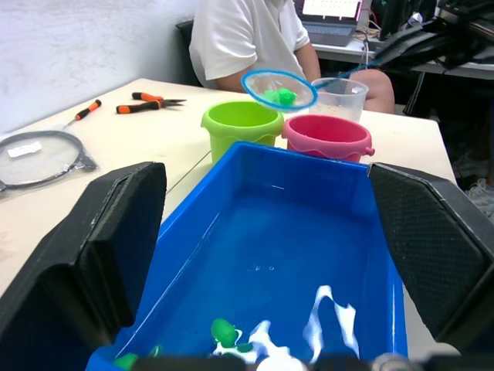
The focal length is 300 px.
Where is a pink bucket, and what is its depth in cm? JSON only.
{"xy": [335, 135], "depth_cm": 42.3}
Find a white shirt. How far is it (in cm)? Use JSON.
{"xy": [239, 35], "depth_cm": 84.6}
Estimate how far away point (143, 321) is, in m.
0.240
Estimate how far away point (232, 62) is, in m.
0.839
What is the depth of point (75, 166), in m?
0.455
